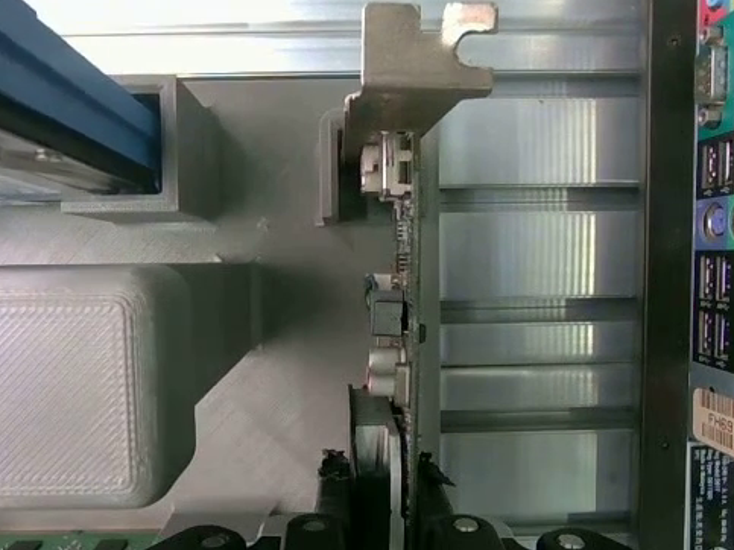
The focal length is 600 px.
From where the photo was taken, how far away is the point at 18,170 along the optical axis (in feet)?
0.421

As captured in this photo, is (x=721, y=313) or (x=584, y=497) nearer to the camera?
(x=721, y=313)

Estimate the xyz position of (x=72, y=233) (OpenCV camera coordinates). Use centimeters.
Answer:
(-10.0, -1.4, 20.1)

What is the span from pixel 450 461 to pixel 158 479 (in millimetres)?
162

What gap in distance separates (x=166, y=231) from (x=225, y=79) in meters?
0.056

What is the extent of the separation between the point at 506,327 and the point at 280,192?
93 millimetres

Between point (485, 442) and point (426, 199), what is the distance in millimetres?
90

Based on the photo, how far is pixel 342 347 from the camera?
8.17 inches

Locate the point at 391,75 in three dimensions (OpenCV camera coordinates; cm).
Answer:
(0.4, -3.3, 9.9)

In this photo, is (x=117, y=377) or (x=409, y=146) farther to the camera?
(x=409, y=146)

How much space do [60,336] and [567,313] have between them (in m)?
0.183

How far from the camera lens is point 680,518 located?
0.202 metres

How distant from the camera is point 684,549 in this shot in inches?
7.95

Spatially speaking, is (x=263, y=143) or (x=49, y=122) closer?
(x=49, y=122)

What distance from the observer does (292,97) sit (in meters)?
0.205

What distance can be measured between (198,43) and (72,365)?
0.171m

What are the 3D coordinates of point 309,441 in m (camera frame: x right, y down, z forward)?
(-0.020, 0.058, 0.208)

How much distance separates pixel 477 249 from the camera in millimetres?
213

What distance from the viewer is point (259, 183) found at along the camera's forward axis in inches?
8.05

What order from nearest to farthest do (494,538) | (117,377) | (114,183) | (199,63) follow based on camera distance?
1. (117,377)
2. (494,538)
3. (114,183)
4. (199,63)

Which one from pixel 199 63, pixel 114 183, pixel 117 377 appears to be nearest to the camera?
pixel 117 377

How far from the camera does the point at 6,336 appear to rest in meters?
0.065

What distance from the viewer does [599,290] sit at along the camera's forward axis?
21.4 cm
